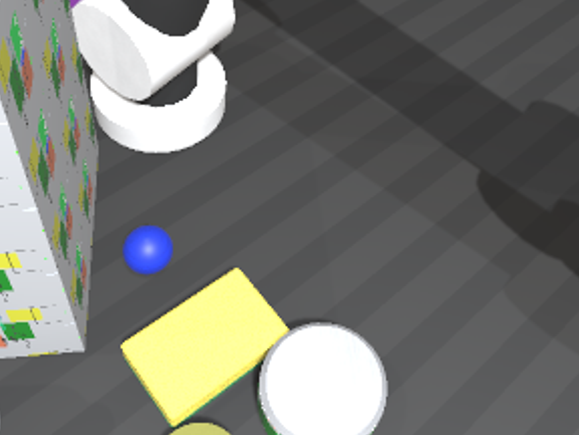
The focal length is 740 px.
How far apart, point to point, are the ball at (147, 250) and pixel (300, 158) in mm? Don't use digits.
one hundred sixty-three millimetres

Guess how far pixel (75, 55) is from the lens. Measure in mm. Don't use digits.
five hundred nine millimetres

Tell me if the can at (320, 393) is nearer to the camera than 1100 millimetres. True or false?
true

